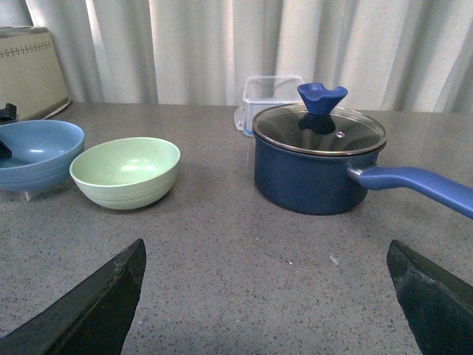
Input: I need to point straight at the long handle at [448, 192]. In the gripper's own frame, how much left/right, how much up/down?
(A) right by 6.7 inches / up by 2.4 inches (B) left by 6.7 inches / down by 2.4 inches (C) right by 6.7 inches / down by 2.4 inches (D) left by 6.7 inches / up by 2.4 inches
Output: C
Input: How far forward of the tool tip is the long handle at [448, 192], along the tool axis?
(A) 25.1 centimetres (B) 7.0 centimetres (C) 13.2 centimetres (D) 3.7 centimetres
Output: C
